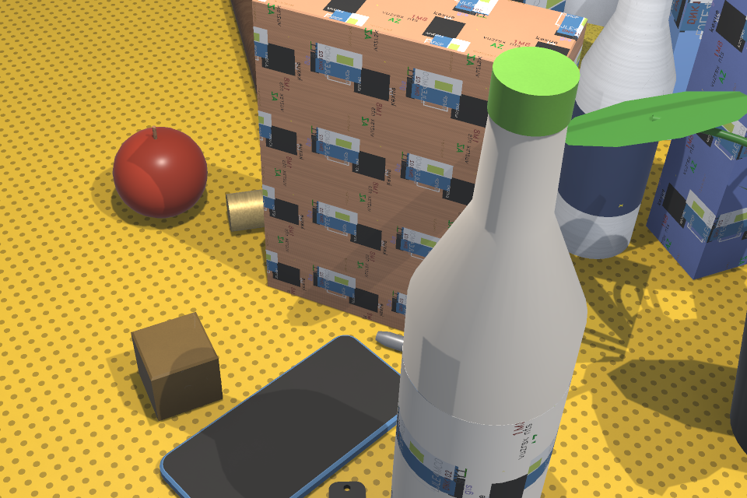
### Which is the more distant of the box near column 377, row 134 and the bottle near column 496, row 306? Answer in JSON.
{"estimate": "box"}

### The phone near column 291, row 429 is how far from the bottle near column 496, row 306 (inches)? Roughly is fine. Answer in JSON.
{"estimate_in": 9}

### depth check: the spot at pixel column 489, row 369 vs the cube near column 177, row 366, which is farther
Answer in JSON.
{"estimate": "cube near column 177, row 366"}

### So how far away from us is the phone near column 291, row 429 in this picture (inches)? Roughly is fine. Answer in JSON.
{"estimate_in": 23}

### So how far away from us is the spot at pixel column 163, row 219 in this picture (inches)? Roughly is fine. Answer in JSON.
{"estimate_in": 29}

